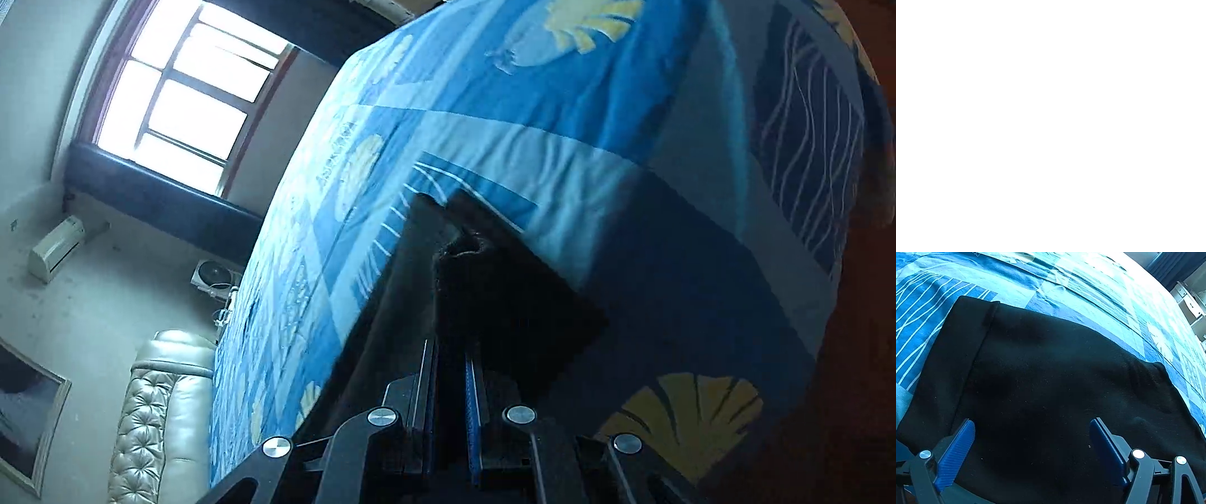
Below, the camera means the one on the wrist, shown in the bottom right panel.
closer: the pants at column 1046, row 396 or the spot at column 1126, row 503	the spot at column 1126, row 503
viewer distance to the bed at column 1005, row 268	8.9 inches
depth to the spot at column 932, row 302	5.5 inches
depth of the spot at column 1032, row 266	10.1 inches
the spot at column 1031, row 461/the spot at column 1041, row 342 closer to camera	the spot at column 1031, row 461
